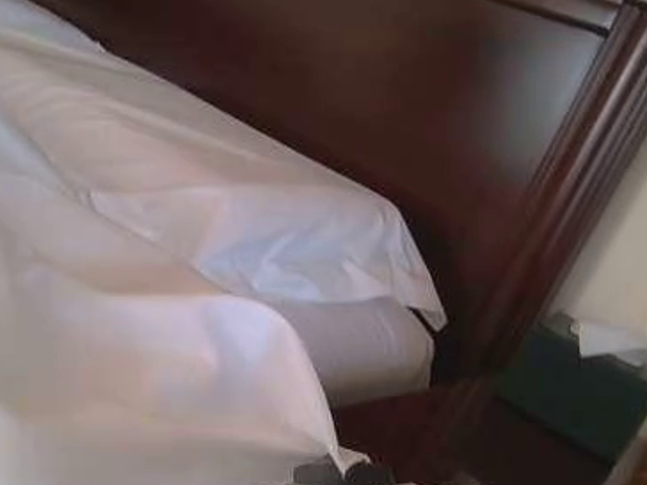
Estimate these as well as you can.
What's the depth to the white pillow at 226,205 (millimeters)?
~615 millimeters
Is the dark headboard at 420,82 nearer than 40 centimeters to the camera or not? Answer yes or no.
no
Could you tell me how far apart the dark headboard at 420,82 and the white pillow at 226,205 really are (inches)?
~17.8 inches
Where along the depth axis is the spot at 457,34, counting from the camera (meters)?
~0.939 meters
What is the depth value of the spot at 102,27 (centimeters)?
~140.6 centimeters
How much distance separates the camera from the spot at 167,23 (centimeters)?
~128.7 centimeters
